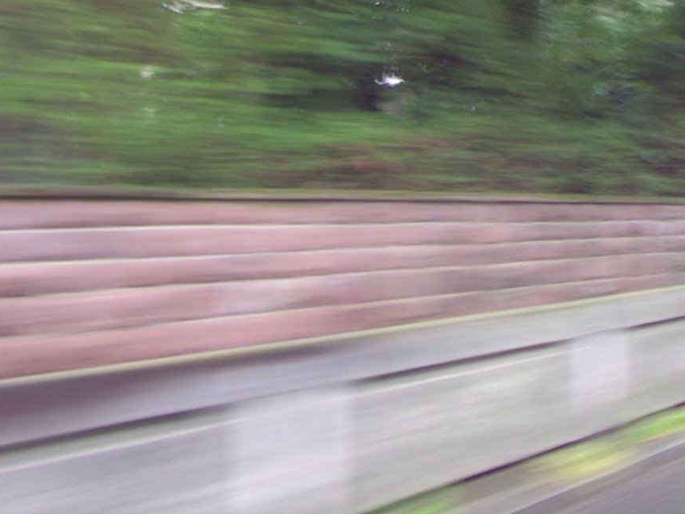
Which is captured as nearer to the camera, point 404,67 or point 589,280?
point 404,67

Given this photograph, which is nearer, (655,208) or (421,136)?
(421,136)

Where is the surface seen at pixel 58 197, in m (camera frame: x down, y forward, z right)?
(-0.33, 4.64, -1.57)

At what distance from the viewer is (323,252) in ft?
18.7

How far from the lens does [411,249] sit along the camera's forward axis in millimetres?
6169

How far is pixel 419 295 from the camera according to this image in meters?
6.22

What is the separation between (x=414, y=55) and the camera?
7268 millimetres

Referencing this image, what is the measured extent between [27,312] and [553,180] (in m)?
5.85

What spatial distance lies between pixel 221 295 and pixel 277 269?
452mm

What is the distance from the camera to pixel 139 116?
18.1 ft

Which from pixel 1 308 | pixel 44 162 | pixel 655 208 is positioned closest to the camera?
pixel 1 308

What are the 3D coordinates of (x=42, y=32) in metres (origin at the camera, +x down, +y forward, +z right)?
(-1.42, 5.34, -1.94)

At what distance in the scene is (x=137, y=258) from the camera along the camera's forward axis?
4893mm

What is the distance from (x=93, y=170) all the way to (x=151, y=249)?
92cm

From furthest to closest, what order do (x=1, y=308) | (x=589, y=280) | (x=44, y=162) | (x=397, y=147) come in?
(x=589, y=280), (x=397, y=147), (x=44, y=162), (x=1, y=308)

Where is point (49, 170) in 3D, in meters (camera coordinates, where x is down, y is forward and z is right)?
(-0.53, 5.22, -1.83)

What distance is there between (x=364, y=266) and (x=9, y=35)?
2720 millimetres

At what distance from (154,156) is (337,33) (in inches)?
70.0

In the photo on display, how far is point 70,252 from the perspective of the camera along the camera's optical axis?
468cm

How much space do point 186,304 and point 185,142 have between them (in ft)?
3.93

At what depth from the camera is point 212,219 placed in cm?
518

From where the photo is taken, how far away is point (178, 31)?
624 cm

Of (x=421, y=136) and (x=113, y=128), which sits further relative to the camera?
(x=421, y=136)
